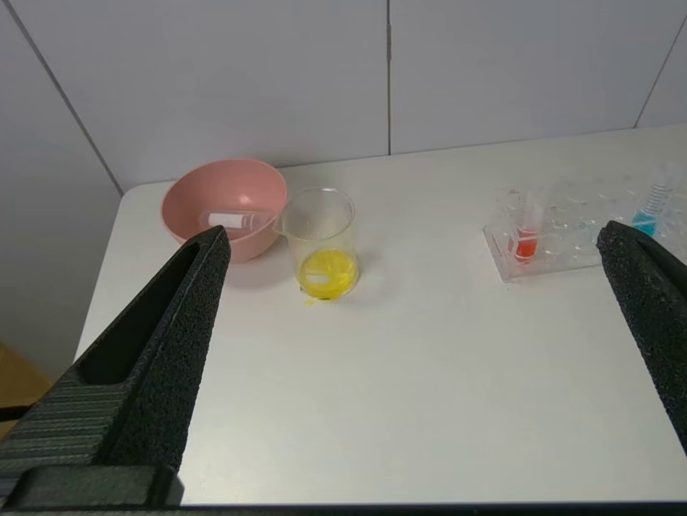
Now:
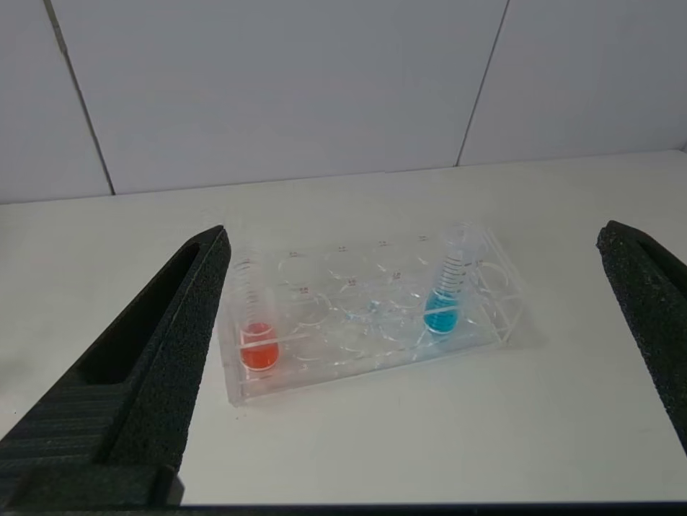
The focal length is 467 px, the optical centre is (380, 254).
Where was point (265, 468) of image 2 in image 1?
[532, 320]
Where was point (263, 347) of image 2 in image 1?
[531, 241]
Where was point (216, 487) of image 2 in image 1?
[505, 327]
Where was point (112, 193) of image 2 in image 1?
[389, 153]
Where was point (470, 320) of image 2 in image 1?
[663, 234]
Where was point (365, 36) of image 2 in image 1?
[586, 28]
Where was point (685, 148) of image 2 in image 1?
out of view
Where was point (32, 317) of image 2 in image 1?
[369, 230]
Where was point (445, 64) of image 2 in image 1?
[645, 42]
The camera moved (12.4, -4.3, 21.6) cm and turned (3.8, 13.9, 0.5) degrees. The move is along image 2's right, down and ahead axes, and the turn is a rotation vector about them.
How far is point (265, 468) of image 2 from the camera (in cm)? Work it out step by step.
In image 1: (532, 320)
Lens distortion: small
With the camera's turn undone = (532, 320) rotated by (-3.8, -13.9, -0.5) degrees = (415, 347)
Disparity in x = 415 - 265 = 150 px
Pixels from centre = 415 - 380 = 35 px
Depth = (focal length * move right - pixels from centre * move ahead) / disparity = (467 * 12.4 - 35 * 21.6) / 150 = (5790.8 - 756) / 150 = 5034.8 / 150 = 33.6 cm
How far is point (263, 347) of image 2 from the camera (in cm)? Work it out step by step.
In image 1: (531, 241)
Lens distortion: small
With the camera's turn undone = (531, 241) rotated by (-3.8, -13.9, -0.5) degrees = (413, 271)
Disparity in x = 413 - 263 = 150 px
Pixels from centre = 413 - 380 = 33 px
Depth = (focal length * move right - pixels from centre * move ahead) / disparity = (467 * 12.4 - 33 * 21.6) / 150 = (5790.8 - 712.8) / 150 = 5078 / 150 = 33.9 cm
